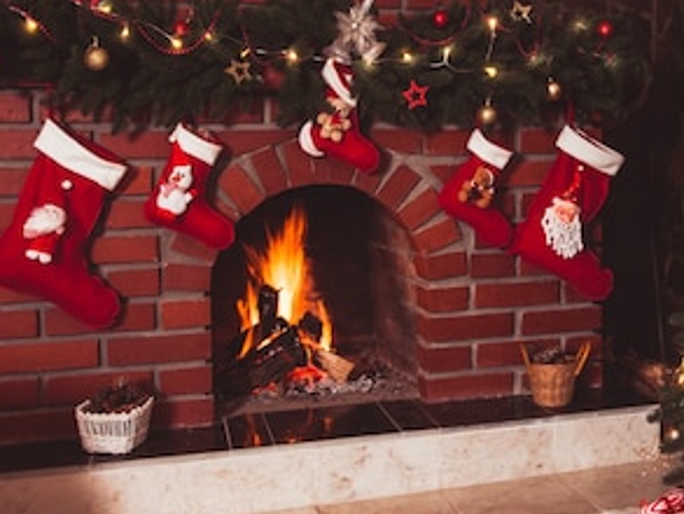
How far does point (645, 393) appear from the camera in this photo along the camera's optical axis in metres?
3.34

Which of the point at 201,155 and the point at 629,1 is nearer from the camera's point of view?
the point at 201,155

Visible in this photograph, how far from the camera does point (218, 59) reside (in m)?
2.89

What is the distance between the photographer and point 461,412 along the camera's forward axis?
3176 millimetres

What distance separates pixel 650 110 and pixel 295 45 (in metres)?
2.00

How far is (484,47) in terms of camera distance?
303cm

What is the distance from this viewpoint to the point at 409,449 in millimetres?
2996

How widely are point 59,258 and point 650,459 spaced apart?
1.93 metres

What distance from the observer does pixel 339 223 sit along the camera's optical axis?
390 cm

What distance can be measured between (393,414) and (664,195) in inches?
69.3

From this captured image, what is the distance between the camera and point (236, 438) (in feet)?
9.95

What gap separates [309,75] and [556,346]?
125 cm

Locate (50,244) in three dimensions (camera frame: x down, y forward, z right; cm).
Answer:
(-4, 284, -80)

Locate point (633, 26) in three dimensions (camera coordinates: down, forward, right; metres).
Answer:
(-1.02, 4.24, 1.29)

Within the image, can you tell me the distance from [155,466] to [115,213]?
742mm

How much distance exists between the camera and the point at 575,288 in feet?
10.9

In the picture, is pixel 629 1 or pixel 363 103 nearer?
pixel 363 103

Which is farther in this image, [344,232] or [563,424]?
[344,232]

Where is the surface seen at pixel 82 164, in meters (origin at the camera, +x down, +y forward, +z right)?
(-0.26, 2.88, -0.73)

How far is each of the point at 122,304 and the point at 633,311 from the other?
92.1 inches

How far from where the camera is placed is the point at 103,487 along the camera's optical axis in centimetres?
282
